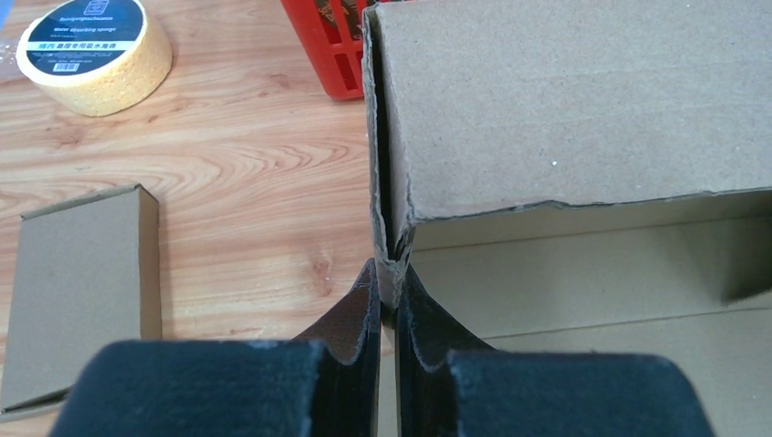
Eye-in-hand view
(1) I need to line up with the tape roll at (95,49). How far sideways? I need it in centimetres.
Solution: 24.0 cm left
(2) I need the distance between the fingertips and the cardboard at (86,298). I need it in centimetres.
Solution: 21.2 cm
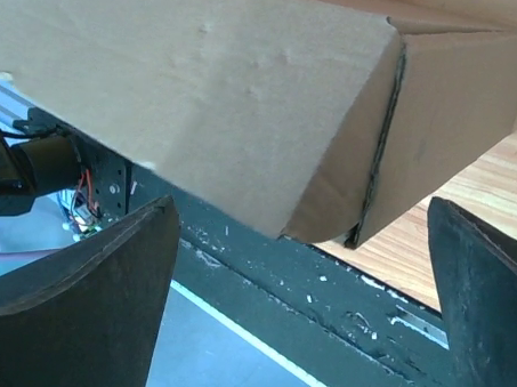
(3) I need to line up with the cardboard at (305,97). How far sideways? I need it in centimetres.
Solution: 0.7 cm right
